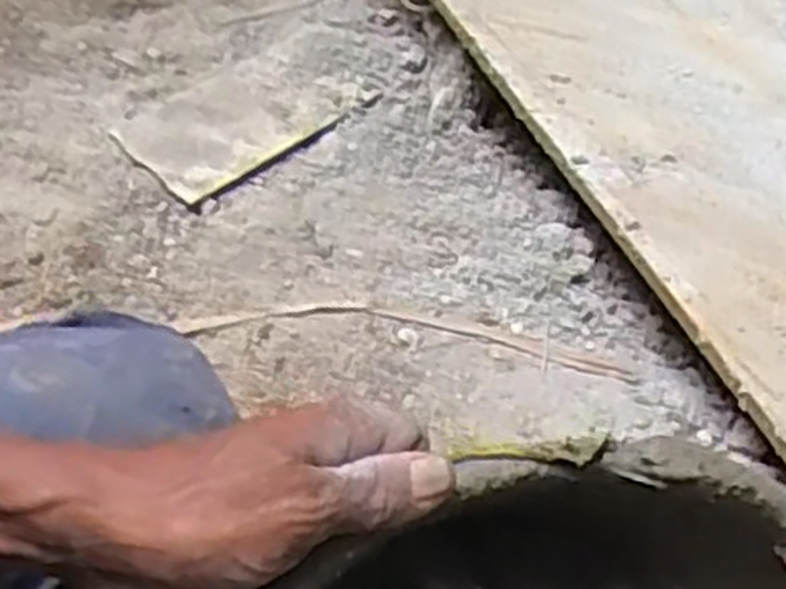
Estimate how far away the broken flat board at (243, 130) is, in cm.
103.6
